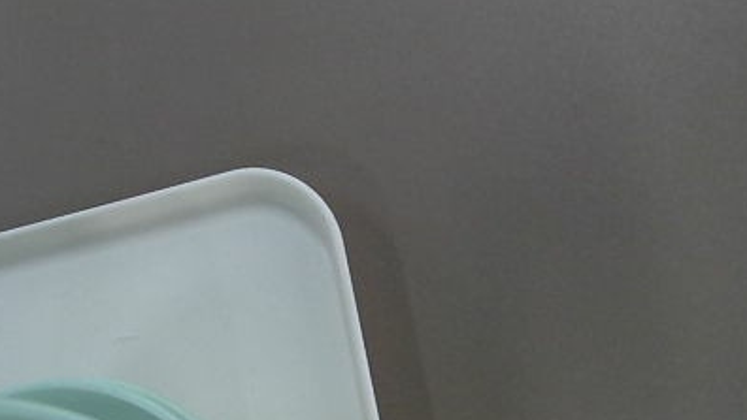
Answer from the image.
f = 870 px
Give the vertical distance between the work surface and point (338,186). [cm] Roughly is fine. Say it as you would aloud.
Zero centimetres
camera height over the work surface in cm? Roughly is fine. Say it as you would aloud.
Thirty centimetres
